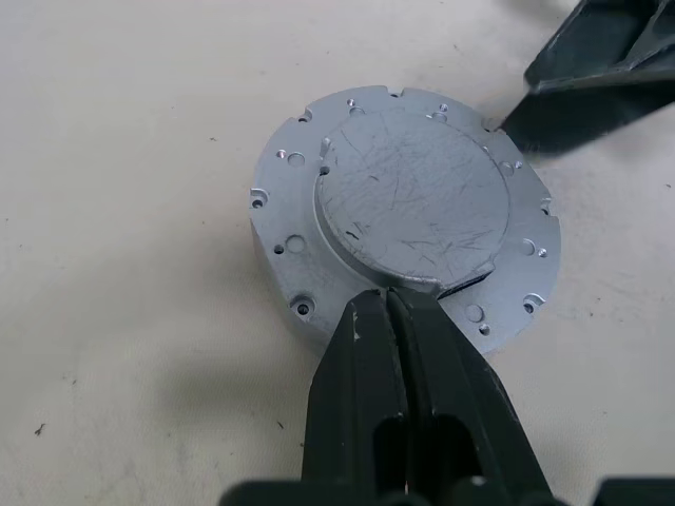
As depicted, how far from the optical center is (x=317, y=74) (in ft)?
0.558

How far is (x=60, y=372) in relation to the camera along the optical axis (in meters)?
0.111

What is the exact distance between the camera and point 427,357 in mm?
67

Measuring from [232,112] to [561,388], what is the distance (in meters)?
0.150

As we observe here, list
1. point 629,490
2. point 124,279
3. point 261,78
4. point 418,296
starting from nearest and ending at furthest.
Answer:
point 629,490 → point 418,296 → point 124,279 → point 261,78

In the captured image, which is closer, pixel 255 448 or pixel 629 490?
pixel 629 490

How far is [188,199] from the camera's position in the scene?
137mm

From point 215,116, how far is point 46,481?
12.2 centimetres

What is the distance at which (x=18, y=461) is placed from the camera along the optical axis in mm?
102

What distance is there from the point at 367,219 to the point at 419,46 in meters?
0.120

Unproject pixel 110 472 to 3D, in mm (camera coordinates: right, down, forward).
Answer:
(-58, 55, 104)

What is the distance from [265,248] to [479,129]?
0.079 m

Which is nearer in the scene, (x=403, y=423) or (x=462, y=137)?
(x=403, y=423)

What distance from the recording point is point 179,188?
0.138 meters

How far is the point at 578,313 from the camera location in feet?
0.482

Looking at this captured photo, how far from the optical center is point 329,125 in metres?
0.126

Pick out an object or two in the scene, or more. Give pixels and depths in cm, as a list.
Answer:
- grey lid (406,201): 11.2 cm

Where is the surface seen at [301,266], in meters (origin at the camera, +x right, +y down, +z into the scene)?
(-0.010, 0.003, 0.108)
